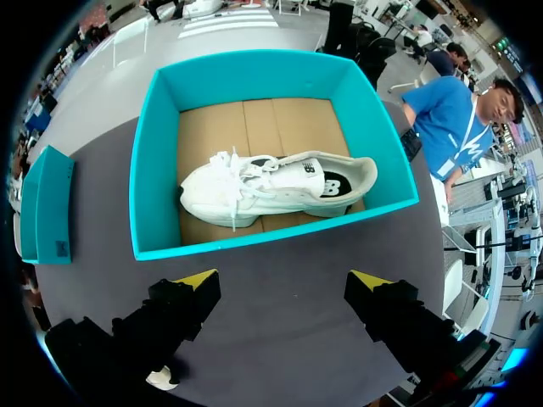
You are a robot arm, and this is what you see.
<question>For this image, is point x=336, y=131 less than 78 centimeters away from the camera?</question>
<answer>yes</answer>
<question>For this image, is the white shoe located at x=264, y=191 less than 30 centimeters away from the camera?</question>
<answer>yes</answer>
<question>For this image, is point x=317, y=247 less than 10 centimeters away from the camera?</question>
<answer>no</answer>
